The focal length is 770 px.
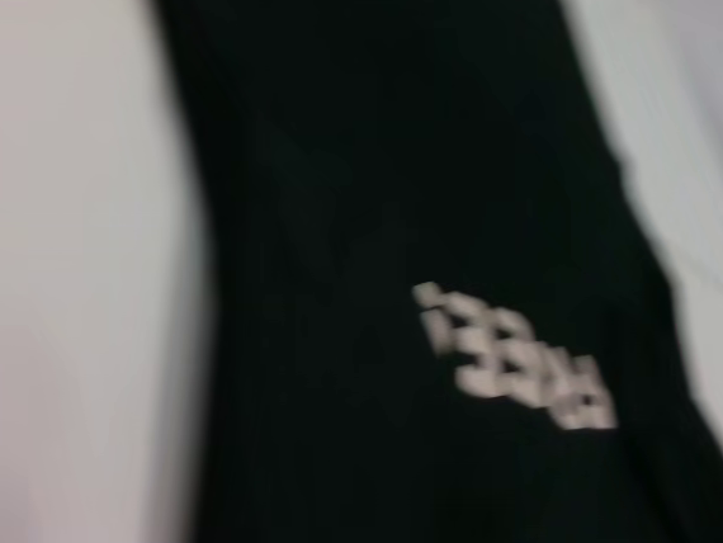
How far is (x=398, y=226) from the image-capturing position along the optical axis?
1.253ft

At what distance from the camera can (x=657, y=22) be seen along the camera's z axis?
1048mm

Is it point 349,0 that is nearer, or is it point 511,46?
point 349,0

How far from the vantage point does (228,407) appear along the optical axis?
0.258 metres

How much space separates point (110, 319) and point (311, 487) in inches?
3.59

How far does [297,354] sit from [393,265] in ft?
0.295

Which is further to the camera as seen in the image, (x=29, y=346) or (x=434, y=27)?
(x=434, y=27)

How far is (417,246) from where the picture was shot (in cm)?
38.9

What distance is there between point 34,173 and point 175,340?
0.069m

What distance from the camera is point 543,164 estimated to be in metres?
0.560

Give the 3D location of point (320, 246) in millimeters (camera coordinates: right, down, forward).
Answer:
(-18, -11, 328)

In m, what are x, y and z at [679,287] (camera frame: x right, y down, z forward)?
(0.276, 0.014, 0.684)

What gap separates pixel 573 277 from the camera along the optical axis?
0.519 meters

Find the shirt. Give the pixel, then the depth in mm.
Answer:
(365, 212), 366 mm

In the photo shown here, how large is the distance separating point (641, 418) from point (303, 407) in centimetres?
30.1

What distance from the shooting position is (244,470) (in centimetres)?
25.3

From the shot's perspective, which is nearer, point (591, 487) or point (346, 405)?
point (346, 405)

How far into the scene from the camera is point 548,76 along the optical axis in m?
0.641
